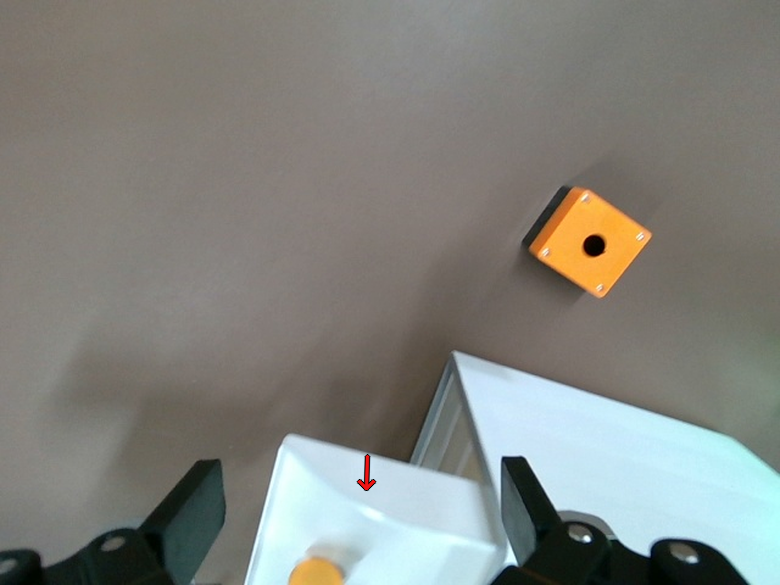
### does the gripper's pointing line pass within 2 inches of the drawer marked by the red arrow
Nope.

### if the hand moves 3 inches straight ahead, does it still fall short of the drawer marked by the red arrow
Yep.

